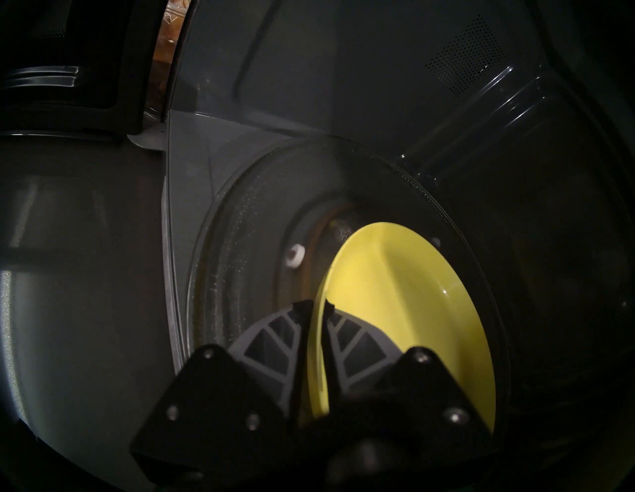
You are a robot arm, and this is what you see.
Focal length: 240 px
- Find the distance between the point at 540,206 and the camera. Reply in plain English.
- The camera is separated from the point at 540,206 by 24.0 centimeters.
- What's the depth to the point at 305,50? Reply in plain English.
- Relative to the camera, the point at 305,50 sits at a depth of 15.2 centimeters.
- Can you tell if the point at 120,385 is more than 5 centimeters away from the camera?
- yes
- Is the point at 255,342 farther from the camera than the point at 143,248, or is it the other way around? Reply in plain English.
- Of the point at 255,342 and the point at 143,248, the camera is farther from the point at 143,248.
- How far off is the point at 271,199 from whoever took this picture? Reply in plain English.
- The range from the camera to the point at 271,199 is 15.6 centimeters.
